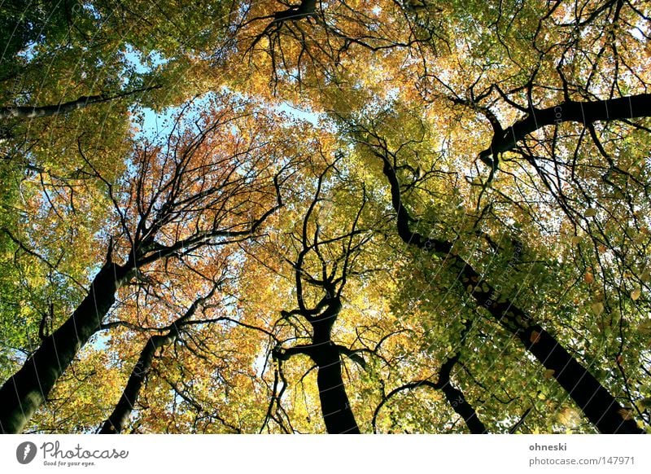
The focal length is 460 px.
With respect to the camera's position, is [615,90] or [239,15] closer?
[615,90]

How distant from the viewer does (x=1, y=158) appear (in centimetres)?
964

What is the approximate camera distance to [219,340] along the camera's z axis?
476 inches

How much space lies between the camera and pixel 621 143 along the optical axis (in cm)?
887

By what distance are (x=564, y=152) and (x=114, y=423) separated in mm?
10252

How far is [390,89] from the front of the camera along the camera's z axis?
40.0 ft

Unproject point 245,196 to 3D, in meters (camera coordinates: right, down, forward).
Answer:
(-2.18, -1.10, 12.46)

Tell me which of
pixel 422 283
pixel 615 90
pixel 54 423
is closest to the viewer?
pixel 422 283

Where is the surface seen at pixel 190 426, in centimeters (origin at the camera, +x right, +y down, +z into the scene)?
(-314, 442, 1068)

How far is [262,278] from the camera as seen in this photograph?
12.3m

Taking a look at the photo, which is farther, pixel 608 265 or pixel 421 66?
pixel 421 66

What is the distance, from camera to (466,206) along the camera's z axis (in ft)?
29.2

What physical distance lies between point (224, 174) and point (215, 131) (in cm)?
134

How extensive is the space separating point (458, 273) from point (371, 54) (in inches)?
290

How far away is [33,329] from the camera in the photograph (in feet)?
38.2

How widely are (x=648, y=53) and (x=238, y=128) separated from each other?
9.87 meters

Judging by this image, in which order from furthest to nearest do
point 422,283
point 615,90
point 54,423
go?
1. point 54,423
2. point 615,90
3. point 422,283

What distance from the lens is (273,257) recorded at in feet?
39.0

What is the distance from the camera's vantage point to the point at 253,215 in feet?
40.0

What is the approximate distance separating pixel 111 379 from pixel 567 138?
41.4 ft

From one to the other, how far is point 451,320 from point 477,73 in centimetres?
645

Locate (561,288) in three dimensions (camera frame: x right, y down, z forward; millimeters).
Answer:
(3741, 818, 7238)
